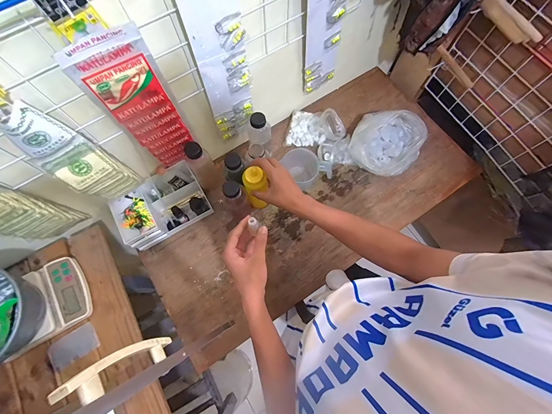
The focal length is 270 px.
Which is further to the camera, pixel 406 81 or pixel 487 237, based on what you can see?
pixel 406 81

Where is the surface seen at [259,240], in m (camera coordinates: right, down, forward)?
(-0.030, 0.061, 0.494)

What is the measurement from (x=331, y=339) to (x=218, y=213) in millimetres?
502

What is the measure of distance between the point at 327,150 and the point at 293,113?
165 millimetres

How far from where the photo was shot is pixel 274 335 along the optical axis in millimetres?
457

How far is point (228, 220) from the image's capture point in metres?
0.797

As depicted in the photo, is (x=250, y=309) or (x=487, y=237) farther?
(x=487, y=237)

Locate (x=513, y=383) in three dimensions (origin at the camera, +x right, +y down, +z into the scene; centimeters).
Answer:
(16.8, 12.5, 19.5)

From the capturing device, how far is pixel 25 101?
420 mm

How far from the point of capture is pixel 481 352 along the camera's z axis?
0.226 m

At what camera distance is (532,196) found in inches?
29.97

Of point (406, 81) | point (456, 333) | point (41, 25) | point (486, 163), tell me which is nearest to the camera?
point (456, 333)

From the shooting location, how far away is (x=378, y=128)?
2.679 ft

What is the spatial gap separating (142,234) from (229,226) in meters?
0.225

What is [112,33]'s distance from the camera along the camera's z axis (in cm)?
37.8

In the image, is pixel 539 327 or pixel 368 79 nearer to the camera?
pixel 539 327

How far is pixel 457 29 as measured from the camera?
710 millimetres

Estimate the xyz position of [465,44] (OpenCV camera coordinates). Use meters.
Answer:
(0.513, -0.440, 0.739)

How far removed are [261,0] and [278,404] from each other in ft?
2.220

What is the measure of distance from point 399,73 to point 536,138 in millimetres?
504

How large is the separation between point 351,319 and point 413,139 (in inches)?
24.19

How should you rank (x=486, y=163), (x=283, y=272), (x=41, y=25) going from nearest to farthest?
1. (x=41, y=25)
2. (x=283, y=272)
3. (x=486, y=163)

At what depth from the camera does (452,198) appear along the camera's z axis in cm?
96.8
